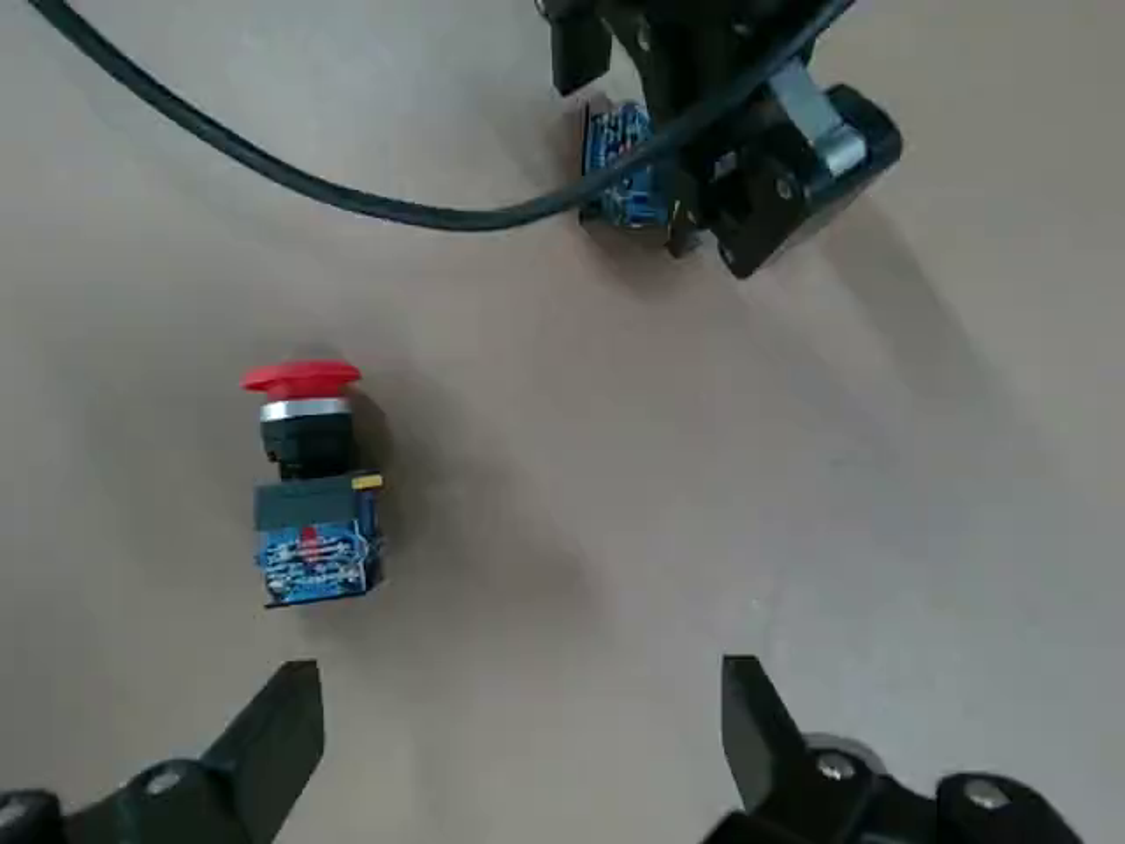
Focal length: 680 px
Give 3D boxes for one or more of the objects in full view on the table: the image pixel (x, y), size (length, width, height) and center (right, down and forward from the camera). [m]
red emergency stop button: [296, 380]; [0.036, 0.013, 0.027]; [-0.087, -0.013, 0.235] m

